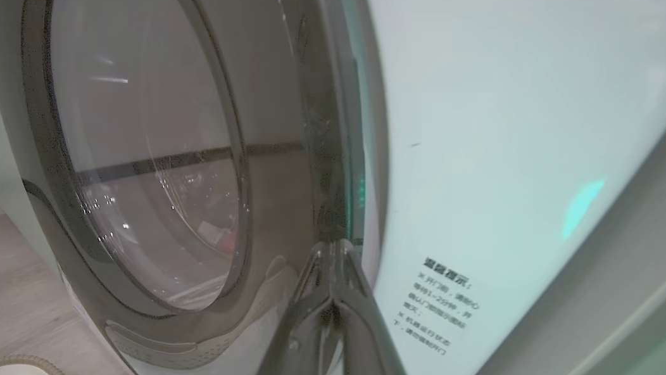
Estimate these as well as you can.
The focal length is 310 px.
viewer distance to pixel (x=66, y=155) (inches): 14.2
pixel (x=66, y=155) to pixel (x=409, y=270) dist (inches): 16.5
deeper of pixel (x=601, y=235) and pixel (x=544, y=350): pixel (x=544, y=350)
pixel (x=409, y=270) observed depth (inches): 6.3
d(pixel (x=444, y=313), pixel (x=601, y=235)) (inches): 3.0
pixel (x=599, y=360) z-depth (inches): 5.2
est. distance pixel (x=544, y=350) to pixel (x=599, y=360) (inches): 0.8
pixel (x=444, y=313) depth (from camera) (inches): 6.2
